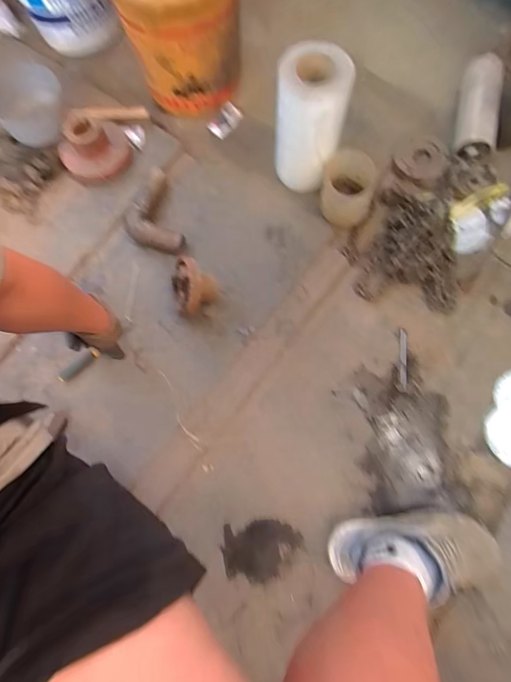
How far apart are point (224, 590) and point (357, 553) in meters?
0.27

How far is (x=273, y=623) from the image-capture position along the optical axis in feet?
2.22

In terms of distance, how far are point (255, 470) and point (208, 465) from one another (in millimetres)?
97

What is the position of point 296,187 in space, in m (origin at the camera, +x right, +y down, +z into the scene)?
(0.100, -0.376, 0.886)

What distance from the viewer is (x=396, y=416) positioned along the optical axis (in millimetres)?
759

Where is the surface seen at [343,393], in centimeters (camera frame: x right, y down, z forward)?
(18.8, 11.2, 77.8)

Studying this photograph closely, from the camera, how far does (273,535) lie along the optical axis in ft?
2.35

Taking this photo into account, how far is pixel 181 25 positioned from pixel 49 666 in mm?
985

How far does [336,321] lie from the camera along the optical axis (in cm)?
81.3

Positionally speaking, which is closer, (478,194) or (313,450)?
(313,450)

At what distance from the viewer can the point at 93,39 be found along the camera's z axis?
40.63 inches

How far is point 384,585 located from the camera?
484 millimetres

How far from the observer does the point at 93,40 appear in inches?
40.81

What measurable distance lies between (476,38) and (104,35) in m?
1.06

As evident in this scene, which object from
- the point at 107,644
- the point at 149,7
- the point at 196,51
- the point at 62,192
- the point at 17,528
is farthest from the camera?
the point at 62,192

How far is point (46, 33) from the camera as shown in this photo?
39.87 inches

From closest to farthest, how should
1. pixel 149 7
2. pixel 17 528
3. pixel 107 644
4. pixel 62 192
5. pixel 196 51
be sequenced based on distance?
pixel 107 644 < pixel 17 528 < pixel 149 7 < pixel 196 51 < pixel 62 192

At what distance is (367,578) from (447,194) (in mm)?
826

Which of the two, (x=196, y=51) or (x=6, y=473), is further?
(x=196, y=51)

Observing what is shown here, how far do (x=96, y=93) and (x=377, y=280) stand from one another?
90.7 centimetres

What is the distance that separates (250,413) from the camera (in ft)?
2.49

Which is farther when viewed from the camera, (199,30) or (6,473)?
(199,30)

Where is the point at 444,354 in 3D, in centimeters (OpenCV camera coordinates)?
(41.3, 2.9, 79.0)
